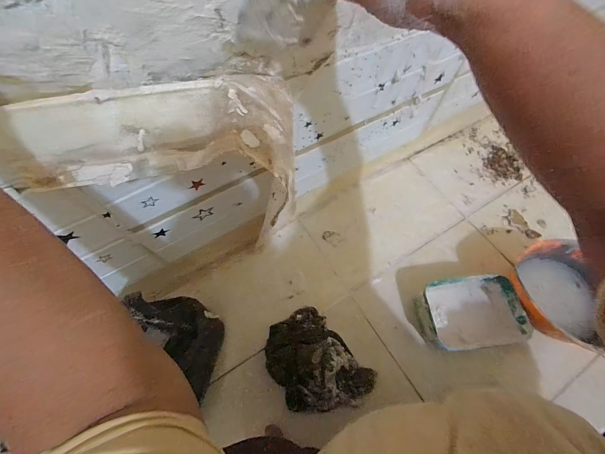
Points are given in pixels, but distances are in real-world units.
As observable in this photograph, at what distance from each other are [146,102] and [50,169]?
0.110 metres

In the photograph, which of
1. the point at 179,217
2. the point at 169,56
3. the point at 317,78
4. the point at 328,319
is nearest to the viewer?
the point at 169,56

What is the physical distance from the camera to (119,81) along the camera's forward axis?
259 millimetres

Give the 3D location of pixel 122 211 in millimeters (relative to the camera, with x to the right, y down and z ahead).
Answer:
(-253, -21, 383)

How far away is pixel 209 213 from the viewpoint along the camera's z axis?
51.6 cm

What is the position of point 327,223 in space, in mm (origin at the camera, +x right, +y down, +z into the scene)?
(68, -8, 743)

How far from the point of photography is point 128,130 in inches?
10.00

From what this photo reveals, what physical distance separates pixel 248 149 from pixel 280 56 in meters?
0.155

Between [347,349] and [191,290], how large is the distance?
382 millimetres

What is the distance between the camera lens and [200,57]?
11.18 inches

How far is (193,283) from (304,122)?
0.444m

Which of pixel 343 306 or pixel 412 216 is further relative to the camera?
pixel 412 216

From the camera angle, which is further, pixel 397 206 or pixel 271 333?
pixel 397 206

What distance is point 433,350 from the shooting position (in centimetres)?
60.6

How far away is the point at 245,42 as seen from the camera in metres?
0.296

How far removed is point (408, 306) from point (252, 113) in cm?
58.1

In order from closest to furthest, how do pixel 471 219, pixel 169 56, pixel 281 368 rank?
pixel 169 56 < pixel 281 368 < pixel 471 219

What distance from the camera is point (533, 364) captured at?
0.582m

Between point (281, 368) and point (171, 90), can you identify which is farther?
point (281, 368)

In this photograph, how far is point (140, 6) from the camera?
0.736ft

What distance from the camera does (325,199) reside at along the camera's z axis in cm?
75.6

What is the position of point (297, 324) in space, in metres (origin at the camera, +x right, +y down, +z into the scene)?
(-0.010, 0.220, 0.612)

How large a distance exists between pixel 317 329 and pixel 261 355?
0.134 meters
